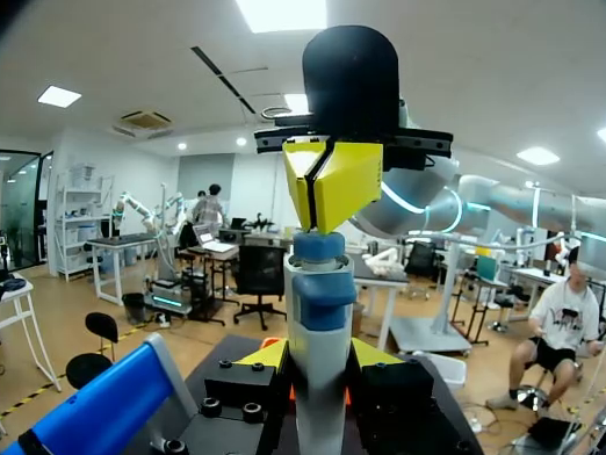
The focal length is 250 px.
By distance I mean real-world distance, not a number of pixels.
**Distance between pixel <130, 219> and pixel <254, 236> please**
~293 centimetres

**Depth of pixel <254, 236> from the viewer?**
~414 centimetres

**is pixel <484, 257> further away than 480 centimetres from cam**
no

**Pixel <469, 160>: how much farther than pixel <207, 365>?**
~319 centimetres

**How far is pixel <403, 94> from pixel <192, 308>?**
~327 centimetres

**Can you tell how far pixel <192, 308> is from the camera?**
~234 centimetres

